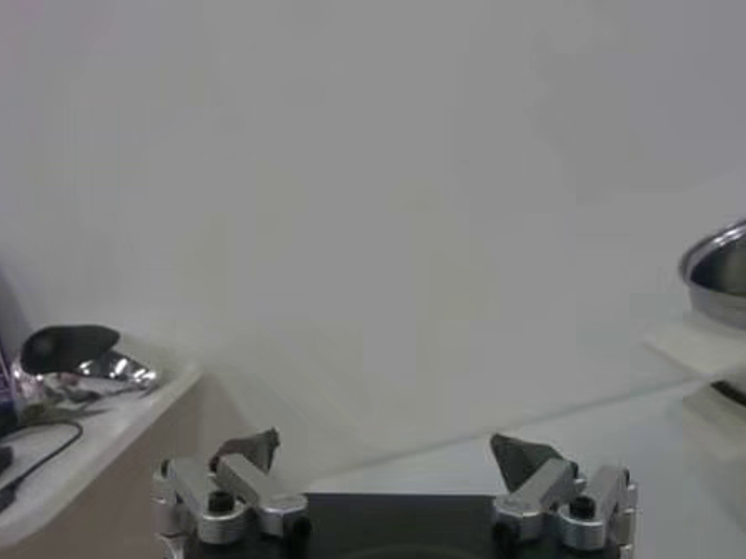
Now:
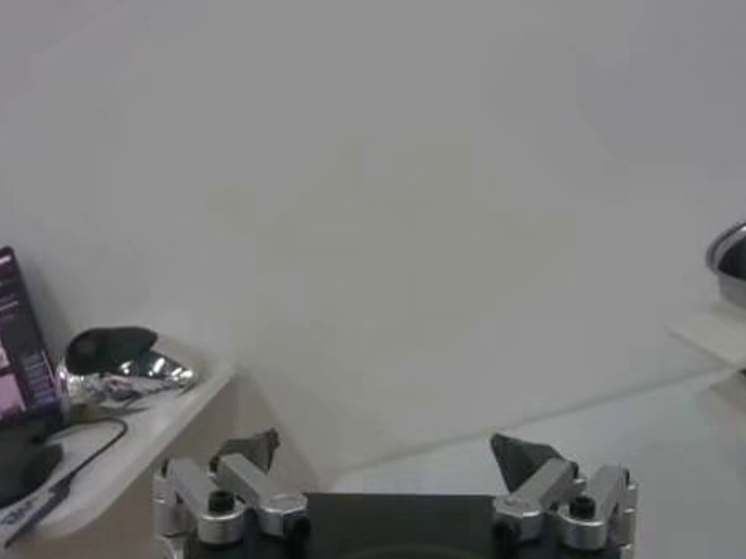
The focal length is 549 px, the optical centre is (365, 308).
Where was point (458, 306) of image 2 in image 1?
[431, 312]
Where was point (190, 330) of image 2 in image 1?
[155, 330]
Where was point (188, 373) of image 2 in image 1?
[152, 375]
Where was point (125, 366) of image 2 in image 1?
[84, 367]
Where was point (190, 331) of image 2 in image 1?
[155, 331]
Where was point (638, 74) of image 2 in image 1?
[615, 83]
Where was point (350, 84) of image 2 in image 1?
[325, 82]
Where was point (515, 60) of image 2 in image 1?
[493, 65]
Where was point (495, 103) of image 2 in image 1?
[472, 108]
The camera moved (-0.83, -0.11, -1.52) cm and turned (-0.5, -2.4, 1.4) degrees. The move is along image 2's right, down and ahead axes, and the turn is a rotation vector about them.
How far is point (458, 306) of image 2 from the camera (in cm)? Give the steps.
Same point in image 1: (431, 312)
Lens distortion: small
Without the rotation = (431, 312) rotated by (0.5, 2.4, -1.4) degrees = (454, 305)
Shift in x = 454 - 458 = -4 px, too small to triangulate
Estimated depth ≈ 70.3 cm
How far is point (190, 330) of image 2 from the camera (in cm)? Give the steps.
Same point in image 1: (155, 330)
Lens distortion: small
Without the rotation = (155, 330) rotated by (0.5, 2.4, -1.4) degrees = (182, 330)
Shift in x = 182 - 190 = -8 px, too small to triangulate
Estimated depth ≈ 76.9 cm
